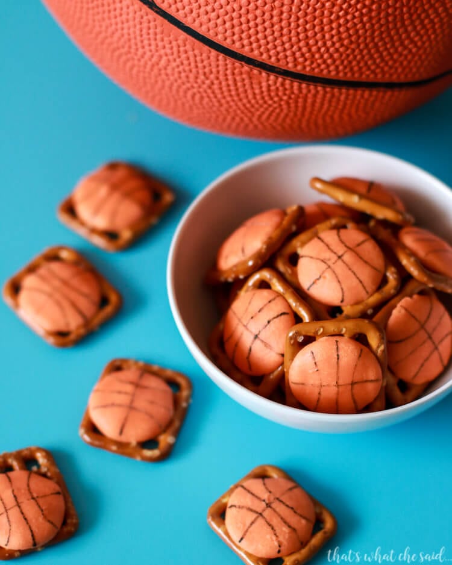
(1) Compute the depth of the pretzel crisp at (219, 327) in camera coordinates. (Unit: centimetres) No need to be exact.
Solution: 28 cm
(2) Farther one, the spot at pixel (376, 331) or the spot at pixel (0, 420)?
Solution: the spot at pixel (0, 420)
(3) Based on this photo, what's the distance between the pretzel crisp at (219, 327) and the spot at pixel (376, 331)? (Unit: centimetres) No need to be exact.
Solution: 4 cm
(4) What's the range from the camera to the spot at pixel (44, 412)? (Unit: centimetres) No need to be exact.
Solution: 30 cm
